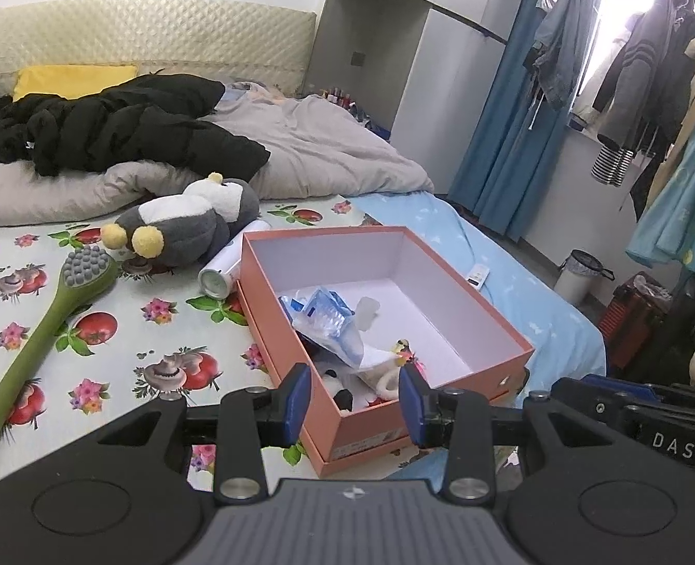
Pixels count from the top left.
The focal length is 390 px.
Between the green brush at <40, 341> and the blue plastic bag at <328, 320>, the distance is 41.0 cm.
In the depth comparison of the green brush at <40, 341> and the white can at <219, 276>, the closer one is the green brush.
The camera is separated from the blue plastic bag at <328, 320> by 44.2 cm.
